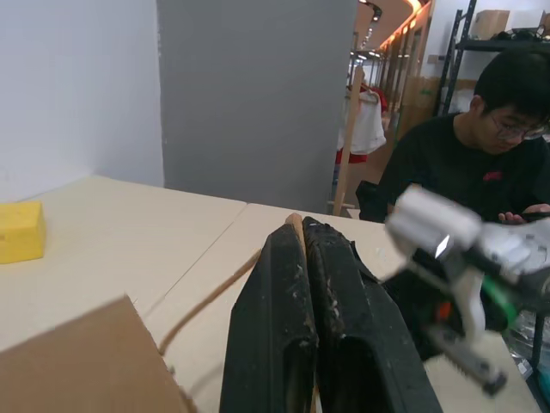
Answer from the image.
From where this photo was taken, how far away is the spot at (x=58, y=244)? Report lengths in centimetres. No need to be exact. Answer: It's 51 centimetres away.
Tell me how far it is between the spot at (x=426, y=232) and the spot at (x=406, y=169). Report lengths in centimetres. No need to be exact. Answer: Roughly 82 centimetres.
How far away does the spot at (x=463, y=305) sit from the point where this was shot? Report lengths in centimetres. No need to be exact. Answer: Depth: 19 centimetres.
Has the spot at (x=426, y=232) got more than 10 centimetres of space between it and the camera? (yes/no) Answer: yes
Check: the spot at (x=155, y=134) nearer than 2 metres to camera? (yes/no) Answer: yes
